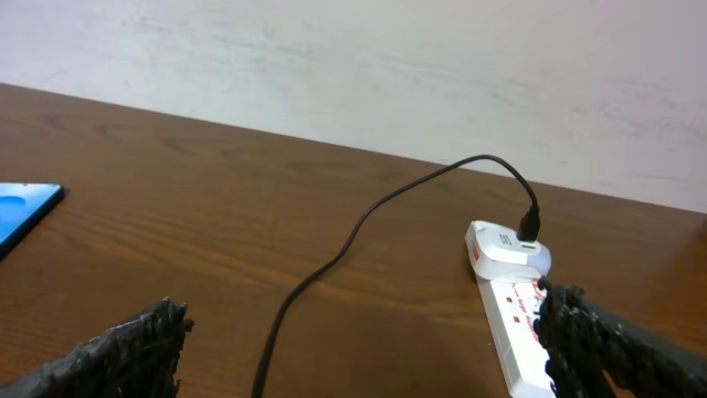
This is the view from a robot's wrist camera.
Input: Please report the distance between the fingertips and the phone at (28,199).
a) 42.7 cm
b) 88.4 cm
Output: a)
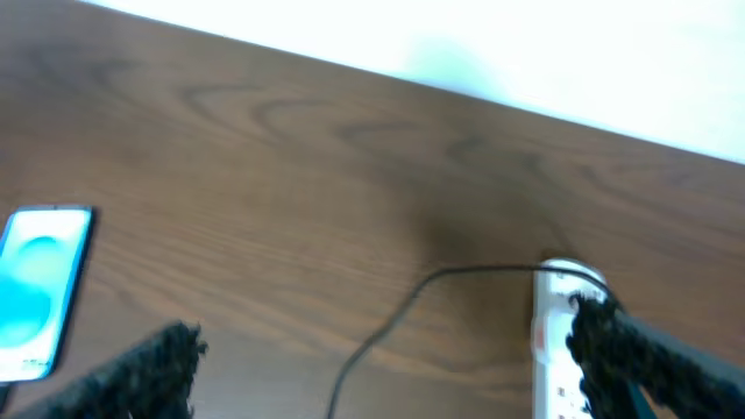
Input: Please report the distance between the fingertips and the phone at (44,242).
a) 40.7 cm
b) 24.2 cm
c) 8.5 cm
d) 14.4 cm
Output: a)
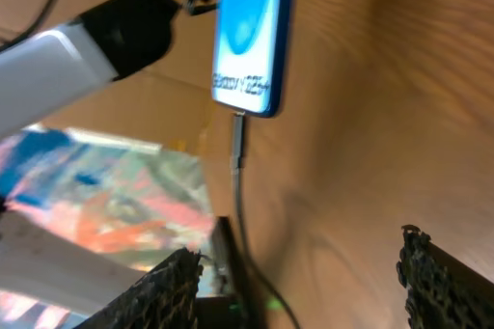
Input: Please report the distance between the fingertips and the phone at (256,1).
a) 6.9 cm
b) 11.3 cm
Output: b)
